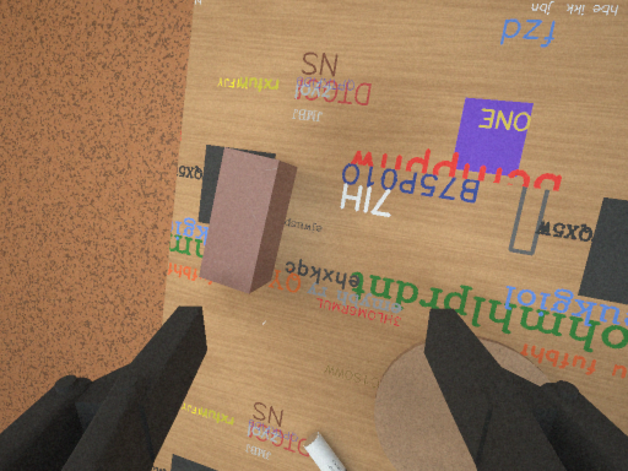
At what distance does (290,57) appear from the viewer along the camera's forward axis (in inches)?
6.68

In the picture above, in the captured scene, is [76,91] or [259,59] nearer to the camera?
[259,59]

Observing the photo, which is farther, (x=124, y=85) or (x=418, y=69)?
(x=124, y=85)

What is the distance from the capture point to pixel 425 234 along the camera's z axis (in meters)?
0.162

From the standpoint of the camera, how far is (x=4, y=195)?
3.592ft

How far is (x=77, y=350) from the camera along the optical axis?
3.535 ft

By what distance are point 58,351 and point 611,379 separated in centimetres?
139.4

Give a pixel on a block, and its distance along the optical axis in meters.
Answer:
(247, 220), 0.153 meters

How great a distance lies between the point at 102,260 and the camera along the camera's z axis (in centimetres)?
102.2

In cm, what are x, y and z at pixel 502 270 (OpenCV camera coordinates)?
(8.7, 1.6, 15.5)

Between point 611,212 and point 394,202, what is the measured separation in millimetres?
90

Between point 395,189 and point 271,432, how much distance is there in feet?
0.498

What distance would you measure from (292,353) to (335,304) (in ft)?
0.124

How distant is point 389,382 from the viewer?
0.168 m

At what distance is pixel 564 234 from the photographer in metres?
0.147

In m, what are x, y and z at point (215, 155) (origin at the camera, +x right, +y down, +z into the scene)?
(-0.054, -0.044, 0.185)

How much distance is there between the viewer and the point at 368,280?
0.170 metres

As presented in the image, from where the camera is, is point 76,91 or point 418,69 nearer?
point 418,69
